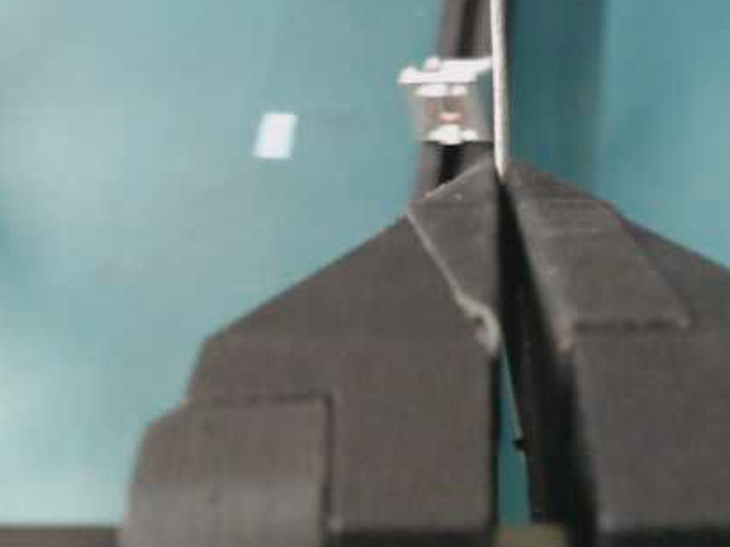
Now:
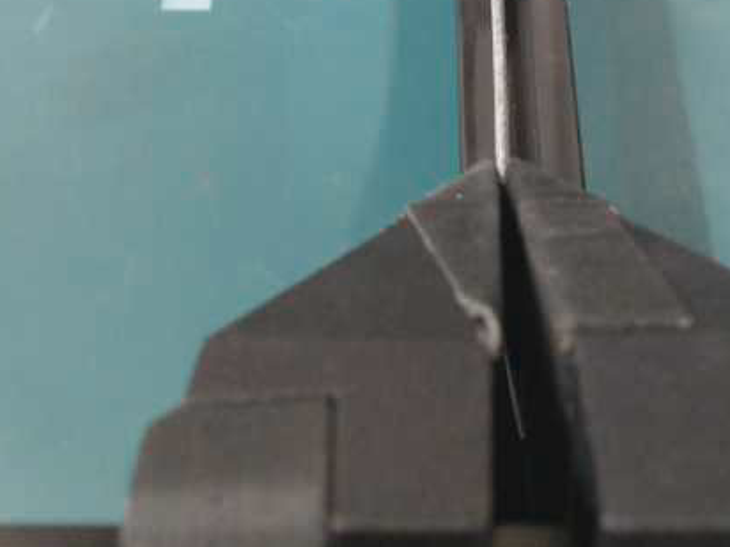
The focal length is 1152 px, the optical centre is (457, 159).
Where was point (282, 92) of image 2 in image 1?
[325, 221]
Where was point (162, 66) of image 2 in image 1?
[250, 198]
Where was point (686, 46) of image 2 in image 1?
[608, 198]
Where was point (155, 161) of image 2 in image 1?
[237, 266]
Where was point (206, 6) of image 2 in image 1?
[285, 155]
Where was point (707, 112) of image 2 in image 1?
hidden
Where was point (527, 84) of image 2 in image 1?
hidden
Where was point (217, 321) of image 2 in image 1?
hidden
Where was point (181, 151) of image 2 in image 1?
[255, 259]
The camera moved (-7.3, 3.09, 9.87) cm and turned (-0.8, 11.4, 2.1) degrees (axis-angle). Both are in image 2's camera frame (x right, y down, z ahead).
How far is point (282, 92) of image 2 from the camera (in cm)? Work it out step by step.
In image 1: (325, 221)
Lens distortion: small
Without the rotation = (325, 221) rotated by (0.8, -11.4, -2.1) degrees = (87, 217)
Shift in x = 87 - 282 = -195 px
Pixels from centre = 87 - 457 = -370 px
Depth = (focal length * move right - pixels from centre * move ahead) / shift = (1152 * (-7.3) - (-370) * 9.87) / (-195) = (-8409.6 - (-3651.9)) / (-195) = -4757.7 / (-195) = 24.4 cm
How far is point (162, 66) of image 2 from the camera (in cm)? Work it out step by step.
In image 1: (250, 198)
Lens distortion: small
Without the rotation = (250, 198) rotated by (0.8, -11.4, -2.1) degrees = (3, 196)
Shift in x = 3 - 162 = -159 px
Pixels from centre = 3 - 457 = -454 px
Depth = (focal length * move right - pixels from centre * move ahead) / shift = (1152 * (-7.3) - (-454) * 9.87) / (-159) = (-8409.6 - (-4480.98)) / (-159) = -3928.62 / (-159) = 24.7 cm
